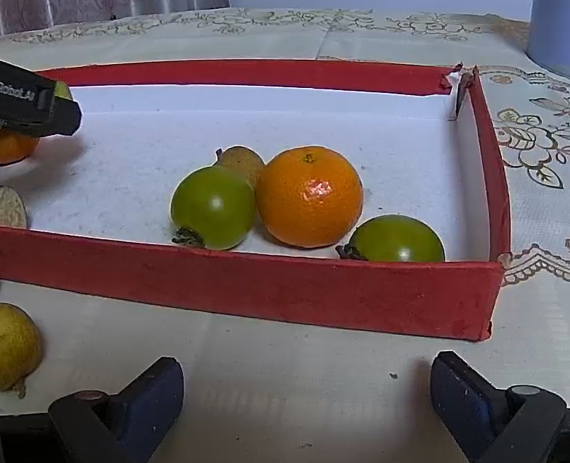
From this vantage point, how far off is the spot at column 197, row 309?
approximately 19.0 centimetres
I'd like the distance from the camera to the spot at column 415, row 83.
approximately 30.5 centimetres
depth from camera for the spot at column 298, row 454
approximately 14.0 centimetres
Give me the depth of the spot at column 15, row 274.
approximately 19.9 centimetres
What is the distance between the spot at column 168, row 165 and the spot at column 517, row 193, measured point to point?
approximately 18.4 centimetres
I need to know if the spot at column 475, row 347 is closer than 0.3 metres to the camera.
yes
